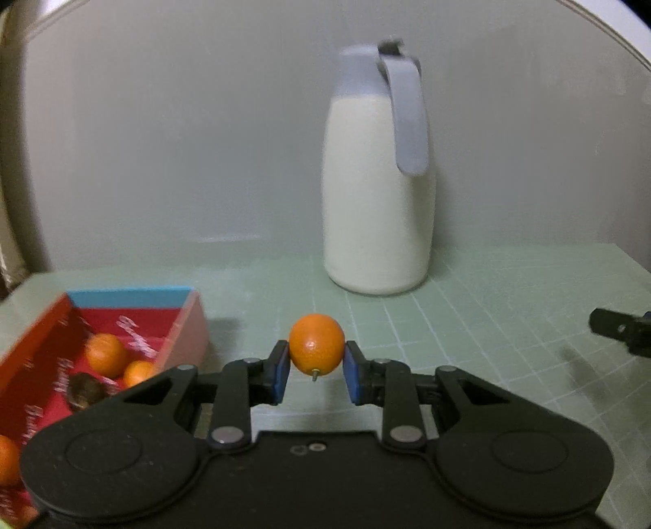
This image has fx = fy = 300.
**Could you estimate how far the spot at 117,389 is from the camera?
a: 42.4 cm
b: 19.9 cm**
b

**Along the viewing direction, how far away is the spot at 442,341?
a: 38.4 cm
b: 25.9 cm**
b

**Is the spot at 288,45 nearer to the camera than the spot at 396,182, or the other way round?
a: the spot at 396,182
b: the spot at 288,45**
a

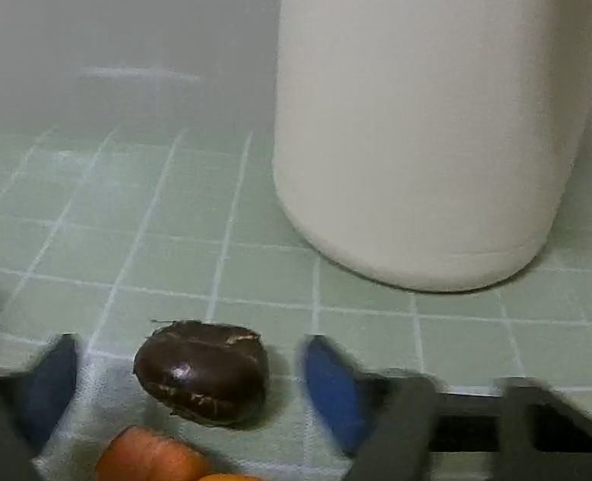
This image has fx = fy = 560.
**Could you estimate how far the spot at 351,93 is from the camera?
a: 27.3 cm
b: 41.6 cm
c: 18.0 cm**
c

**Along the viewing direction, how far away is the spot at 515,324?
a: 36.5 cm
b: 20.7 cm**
b

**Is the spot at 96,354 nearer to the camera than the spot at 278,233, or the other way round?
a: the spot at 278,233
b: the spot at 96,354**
b

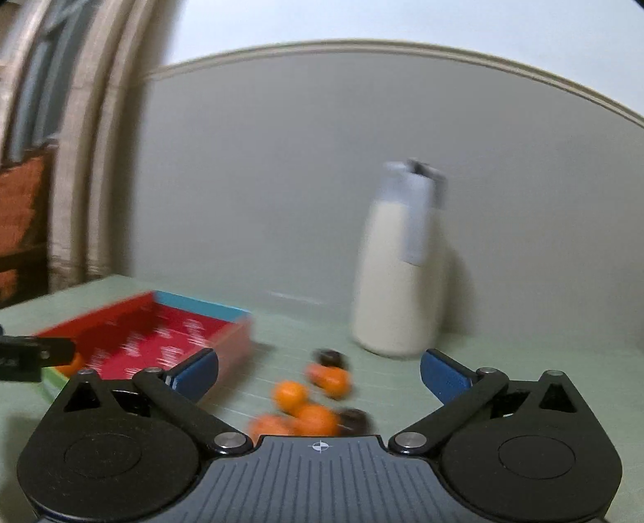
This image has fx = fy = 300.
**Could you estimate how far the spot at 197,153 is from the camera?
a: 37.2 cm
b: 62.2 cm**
b

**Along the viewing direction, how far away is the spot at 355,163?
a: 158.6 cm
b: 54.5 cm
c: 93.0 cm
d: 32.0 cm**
b

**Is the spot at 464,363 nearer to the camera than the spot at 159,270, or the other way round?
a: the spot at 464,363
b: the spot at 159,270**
a

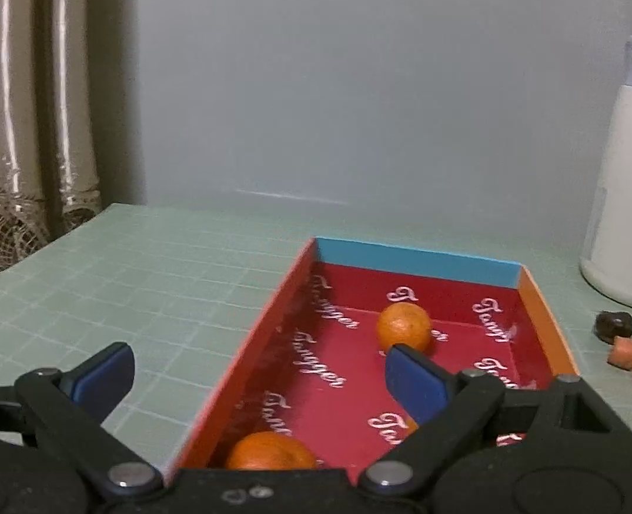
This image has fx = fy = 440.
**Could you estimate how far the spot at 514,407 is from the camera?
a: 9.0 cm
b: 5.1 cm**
a

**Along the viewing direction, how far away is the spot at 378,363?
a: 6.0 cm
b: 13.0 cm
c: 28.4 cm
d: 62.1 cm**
c

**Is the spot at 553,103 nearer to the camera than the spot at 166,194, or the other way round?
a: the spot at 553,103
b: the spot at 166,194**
a

